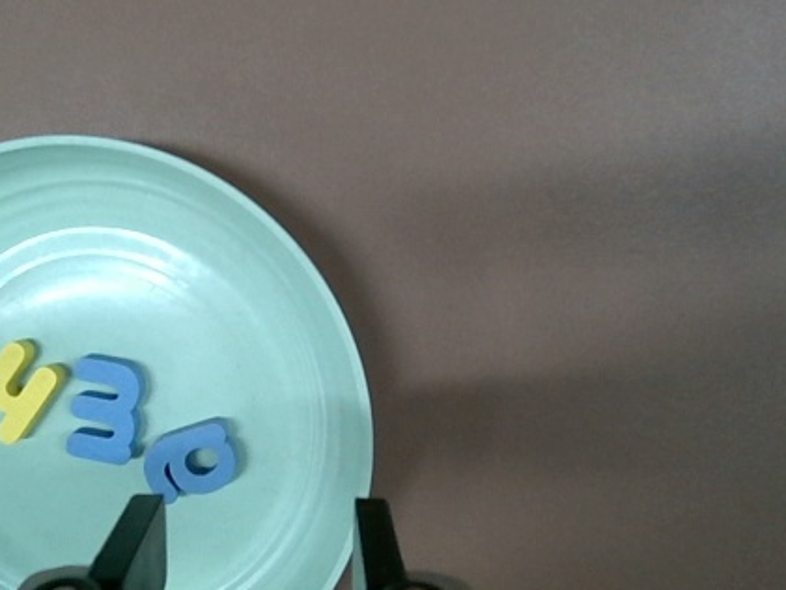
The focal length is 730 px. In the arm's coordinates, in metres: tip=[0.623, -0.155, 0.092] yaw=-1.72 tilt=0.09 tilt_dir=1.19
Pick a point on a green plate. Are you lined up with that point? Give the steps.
Green plate: at (83, 247)
Going straight down, the gripper lands at: (295, 444)
Error right in the picture ≈ -0.075 m
Error up in the picture ≈ 0.070 m
Picture right, in the arm's axes = (cos(yaw), sin(yaw)) = (cos(-1.72), sin(-1.72)) = (-0.149, -0.989)
Picture up, in the arm's axes = (-sin(yaw), cos(yaw)) = (0.989, -0.149)
Move = error right · picture right + error up · picture up = -0.075 · (-0.149, -0.989) + 0.070 · (0.989, -0.149) = (0.080, 0.064) m
Goal = tip + move = (0.623, -0.155) + (0.080, 0.064) = (0.703, -0.091) m
Length of the move = √(0.080² + 0.064²) = 0.102 m
Lined up (within 0.02 m)? 0.102 ≥ 0.02, so no
